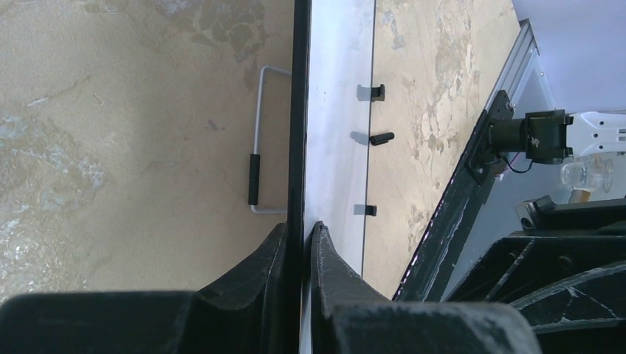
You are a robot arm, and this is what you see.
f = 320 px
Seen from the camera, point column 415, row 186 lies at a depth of 50.3 cm.
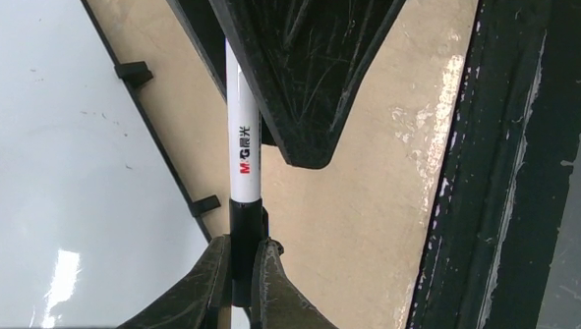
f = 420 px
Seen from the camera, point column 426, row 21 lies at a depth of 42.6 cm.
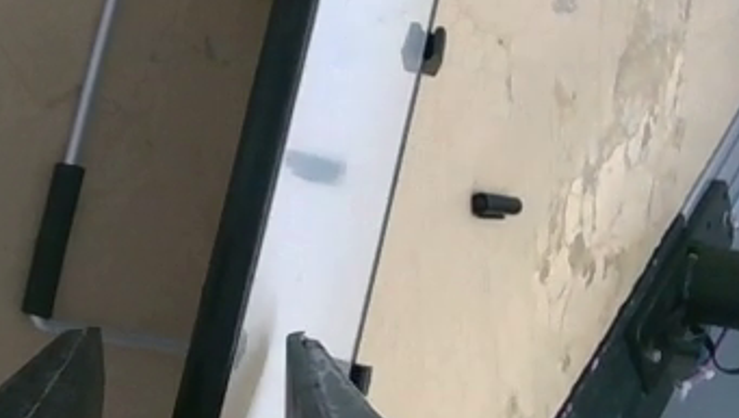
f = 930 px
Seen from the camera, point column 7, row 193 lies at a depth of 29.1 cm.
